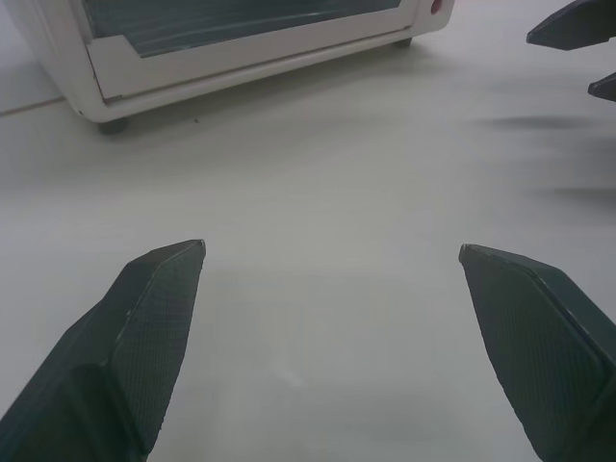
Say the depth of the point at (488, 316). Use metres. Answer in a sentence.
It's roughly 0.087m from the lens.
Check whether the point at (118, 312) lies at a greater depth than the point at (124, 76).
no
Guess how far the point at (559, 21) is from the lens. Use metres. Tell me briefly.
0.224m, roughly.
Looking at this photo, what's the depth of the point at (239, 418)? Use metres. Answer in a sentence.
It's about 0.101m away.
If I'm looking through this camera, how far away is the point at (117, 334)? Use metres. Answer in a sentence.
The depth is 0.061m.
Estimate the camera's range to the point at (122, 314). Use metres. Tell me briefly.
About 0.064m.
Measure the straight-line distance from the point at (559, 21) to the point at (239, 418). Use metres. Tell me briefly.
0.273m
How far would I have to move to get from the point at (124, 76) to the point at (488, 316) in a straight line? Use metres. Answer in a sentence.
They're about 0.199m apart.
